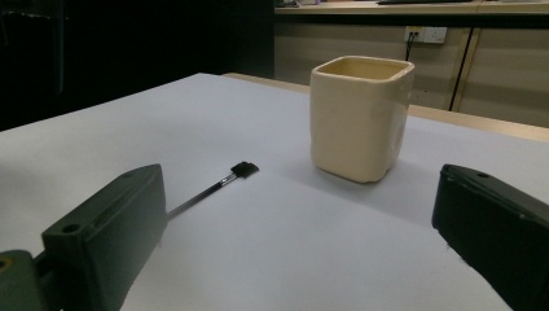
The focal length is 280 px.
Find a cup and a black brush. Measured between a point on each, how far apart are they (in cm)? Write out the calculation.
Cup: pixel (360, 84), depth ≈ 23.8 cm
Black brush: pixel (245, 169), depth ≈ 32.6 cm
Offset in the image plane ≈ 13.1 cm
Depth offset = 32.6 − 23.8 = 8.8 cm
Distance = √(offset in the image plane² + depth offset²) = √(13.1² + 8.8²) = 15.8 cm
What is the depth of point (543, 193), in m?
0.264
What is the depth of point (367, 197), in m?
0.274
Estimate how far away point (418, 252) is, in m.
0.216
